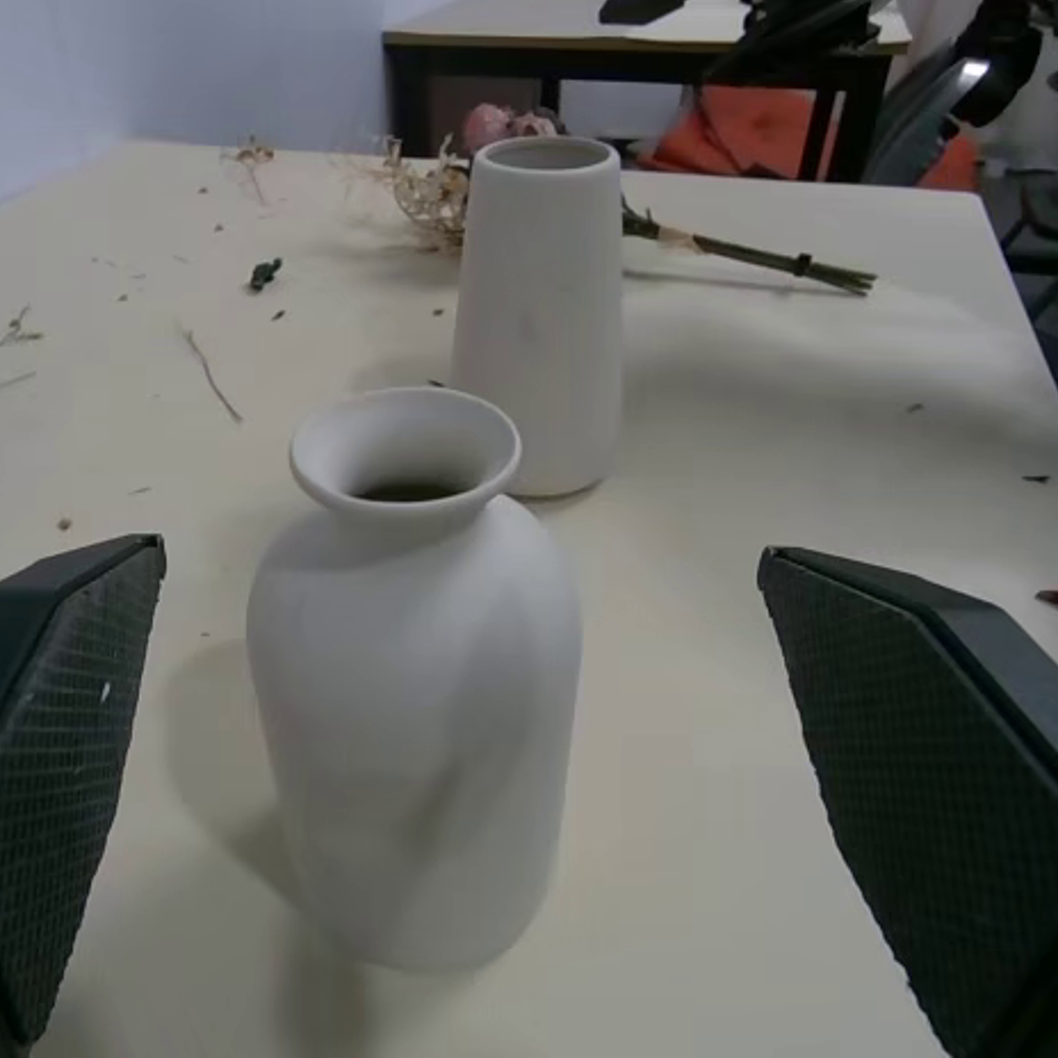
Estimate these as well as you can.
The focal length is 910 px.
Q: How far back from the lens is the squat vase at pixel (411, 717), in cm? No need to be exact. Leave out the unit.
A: 17
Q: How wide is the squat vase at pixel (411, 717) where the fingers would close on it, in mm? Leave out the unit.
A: 68
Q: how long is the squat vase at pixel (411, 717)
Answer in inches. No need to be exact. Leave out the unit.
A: 5
